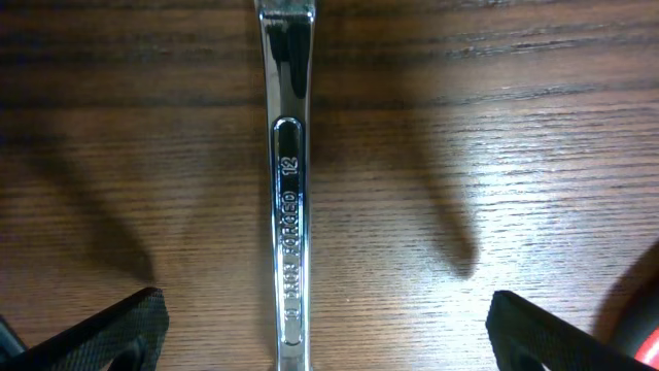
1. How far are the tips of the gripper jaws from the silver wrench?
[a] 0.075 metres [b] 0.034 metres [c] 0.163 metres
a
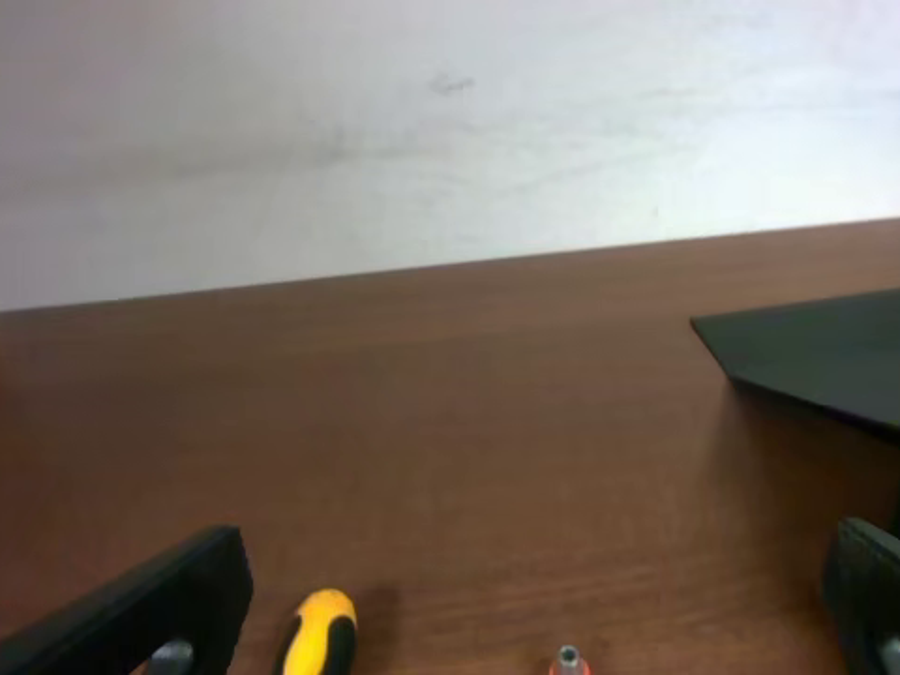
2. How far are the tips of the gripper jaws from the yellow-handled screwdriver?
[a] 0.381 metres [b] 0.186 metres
b
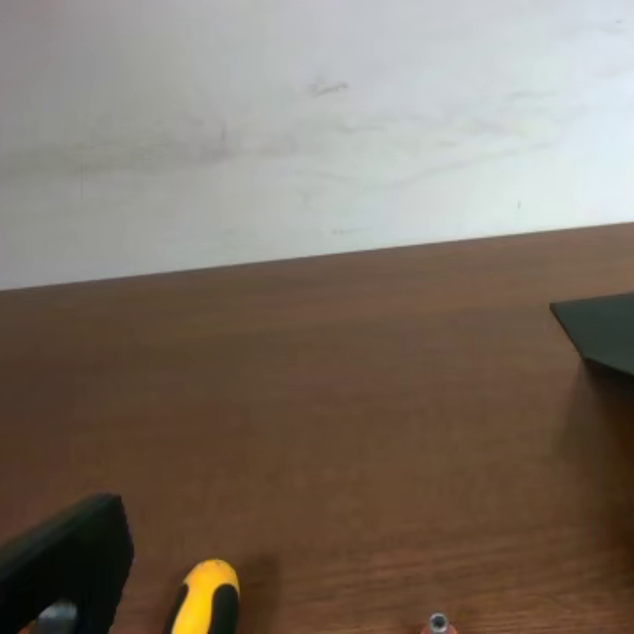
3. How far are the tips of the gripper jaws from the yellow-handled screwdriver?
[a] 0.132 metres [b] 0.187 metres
b
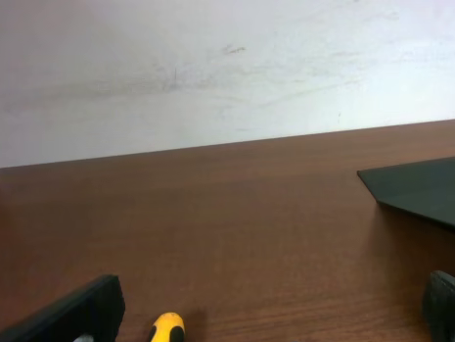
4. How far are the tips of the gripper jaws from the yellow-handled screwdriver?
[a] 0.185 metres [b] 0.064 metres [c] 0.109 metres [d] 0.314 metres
a
